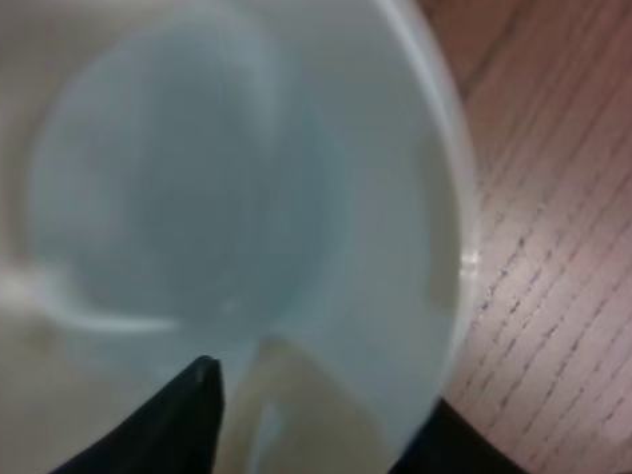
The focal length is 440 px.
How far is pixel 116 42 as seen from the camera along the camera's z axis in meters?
0.088

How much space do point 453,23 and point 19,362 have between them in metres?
0.137

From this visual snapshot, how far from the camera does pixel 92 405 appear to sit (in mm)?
119

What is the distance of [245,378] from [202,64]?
79mm

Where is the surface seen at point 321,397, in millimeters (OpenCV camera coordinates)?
(1, 44, 119)

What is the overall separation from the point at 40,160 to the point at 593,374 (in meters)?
0.151

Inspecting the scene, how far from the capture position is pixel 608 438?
5.05 inches

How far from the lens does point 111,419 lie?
0.395 feet

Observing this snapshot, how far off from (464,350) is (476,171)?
48 millimetres

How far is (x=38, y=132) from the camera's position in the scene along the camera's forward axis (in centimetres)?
9.4

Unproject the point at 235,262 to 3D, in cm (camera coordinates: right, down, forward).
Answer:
(-2.0, 0.6, 10.6)

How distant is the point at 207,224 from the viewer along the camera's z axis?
0.336ft

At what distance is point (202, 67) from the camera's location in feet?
0.295

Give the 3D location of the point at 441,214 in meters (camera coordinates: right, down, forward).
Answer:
(0.029, -0.005, 0.103)

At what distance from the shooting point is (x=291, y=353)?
4.46 inches

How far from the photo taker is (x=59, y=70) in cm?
8.9

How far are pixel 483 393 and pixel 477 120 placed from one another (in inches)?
2.92

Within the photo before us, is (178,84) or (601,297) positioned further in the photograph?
(601,297)

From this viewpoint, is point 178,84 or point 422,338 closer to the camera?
point 178,84

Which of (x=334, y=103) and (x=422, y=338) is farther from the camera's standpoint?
(x=422, y=338)

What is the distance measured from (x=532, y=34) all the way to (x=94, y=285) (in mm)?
115
